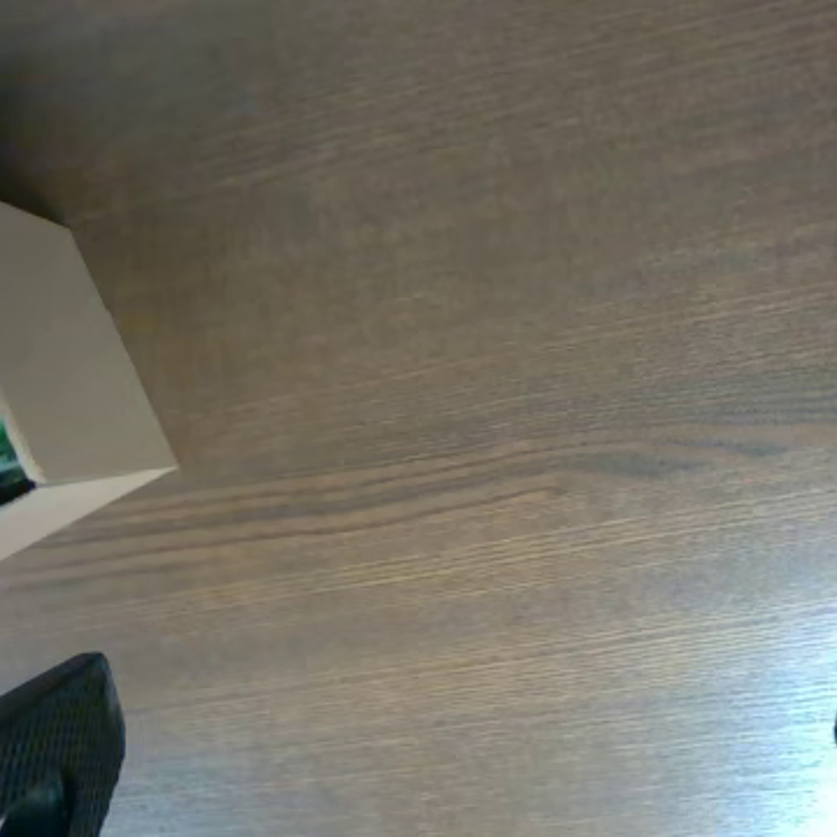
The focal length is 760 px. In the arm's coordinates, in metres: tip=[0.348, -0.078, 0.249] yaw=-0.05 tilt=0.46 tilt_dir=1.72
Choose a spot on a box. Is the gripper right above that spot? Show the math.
Box: pixel (5, 259)
Going straight down, the gripper lands at: (542, 504)
Error right in the image ≈ -0.229 m
Error up in the image ≈ 0.106 m
Image right, in the arm's axes = (cos(yaw), sin(yaw)) = (cos(-0.05), sin(-0.05)) = (0.999, -0.050)
Image up, in the arm's axes = (-sin(yaw), cos(yaw)) = (0.050, 0.999)
Move = error right × image right + error up × image up = -0.229 × (0.999, -0.050) + 0.106 × (0.050, 0.999) = (-0.223, 0.117) m
Target = tip + move = (0.348, -0.078) + (-0.223, 0.117) = (0.125, 0.039) m
Length of the move = √((-0.223)² + 0.117²) = 0.252 m
Lined up (within 0.02 m)? 0.252 ≥ 0.02, so no
